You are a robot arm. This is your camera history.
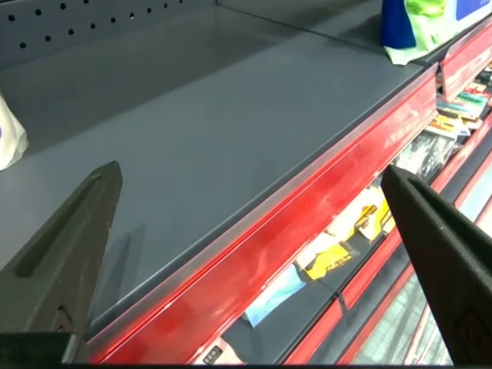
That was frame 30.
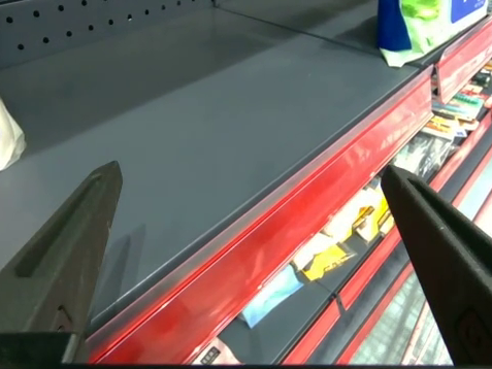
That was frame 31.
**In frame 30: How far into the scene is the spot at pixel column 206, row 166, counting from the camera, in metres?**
0.228

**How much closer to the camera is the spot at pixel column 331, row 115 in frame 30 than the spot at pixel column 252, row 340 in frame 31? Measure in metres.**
0.292

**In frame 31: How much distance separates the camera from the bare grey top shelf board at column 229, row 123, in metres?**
0.272

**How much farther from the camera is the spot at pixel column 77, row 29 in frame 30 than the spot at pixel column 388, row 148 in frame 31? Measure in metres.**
0.058

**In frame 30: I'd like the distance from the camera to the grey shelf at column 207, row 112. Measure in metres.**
0.273

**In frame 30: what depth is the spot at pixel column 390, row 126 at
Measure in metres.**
0.287

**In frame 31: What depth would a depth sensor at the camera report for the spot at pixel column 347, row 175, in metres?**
0.258

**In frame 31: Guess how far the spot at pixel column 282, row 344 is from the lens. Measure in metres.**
0.576

